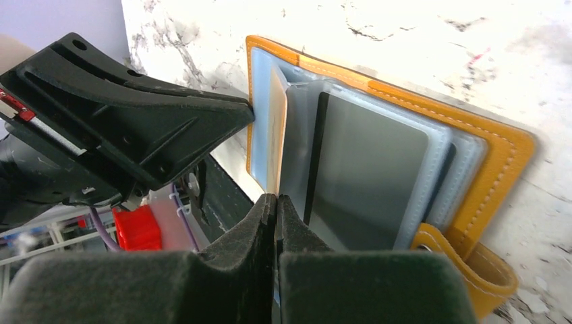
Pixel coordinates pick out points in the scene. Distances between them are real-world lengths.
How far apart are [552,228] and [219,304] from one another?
96 mm

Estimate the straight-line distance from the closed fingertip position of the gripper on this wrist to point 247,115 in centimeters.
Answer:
7.0

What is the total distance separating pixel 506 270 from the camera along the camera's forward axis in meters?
0.10

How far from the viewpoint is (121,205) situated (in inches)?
7.46

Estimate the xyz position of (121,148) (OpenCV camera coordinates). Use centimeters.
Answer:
(-10.2, -0.9, 17.9)

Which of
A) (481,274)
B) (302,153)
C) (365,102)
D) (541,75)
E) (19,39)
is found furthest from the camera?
(19,39)

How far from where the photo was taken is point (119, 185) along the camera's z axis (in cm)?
18.8

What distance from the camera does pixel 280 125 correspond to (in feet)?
0.49

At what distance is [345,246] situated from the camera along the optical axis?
0.513 ft

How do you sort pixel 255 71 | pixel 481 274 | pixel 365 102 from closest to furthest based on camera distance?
pixel 481 274 < pixel 365 102 < pixel 255 71

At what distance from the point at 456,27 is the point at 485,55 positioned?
13 mm

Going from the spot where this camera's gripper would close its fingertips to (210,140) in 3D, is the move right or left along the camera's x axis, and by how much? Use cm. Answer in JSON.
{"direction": "left", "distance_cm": 4.7}

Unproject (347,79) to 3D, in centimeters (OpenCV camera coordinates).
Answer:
(2.6, -3.7, 13.0)

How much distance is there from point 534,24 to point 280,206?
0.10 m

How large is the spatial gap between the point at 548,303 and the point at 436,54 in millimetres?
87

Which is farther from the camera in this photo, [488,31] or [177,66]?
[177,66]

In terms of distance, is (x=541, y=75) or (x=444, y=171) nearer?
(x=541, y=75)

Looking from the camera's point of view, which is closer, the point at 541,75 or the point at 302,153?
the point at 541,75

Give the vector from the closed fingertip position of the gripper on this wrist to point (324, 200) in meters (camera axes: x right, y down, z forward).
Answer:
(0.025, 0.001, 0.011)

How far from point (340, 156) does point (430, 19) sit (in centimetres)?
6.6

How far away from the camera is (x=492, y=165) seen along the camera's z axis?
0.09 m

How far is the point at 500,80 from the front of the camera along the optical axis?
87mm

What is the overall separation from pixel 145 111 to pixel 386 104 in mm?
141

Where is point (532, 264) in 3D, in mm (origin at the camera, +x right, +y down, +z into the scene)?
(78, 32, 92)

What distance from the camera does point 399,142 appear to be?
11.3 cm

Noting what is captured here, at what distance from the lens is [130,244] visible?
0.68 meters

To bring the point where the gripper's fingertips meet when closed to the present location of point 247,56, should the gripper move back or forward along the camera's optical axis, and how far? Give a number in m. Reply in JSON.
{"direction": "forward", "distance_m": 0.039}
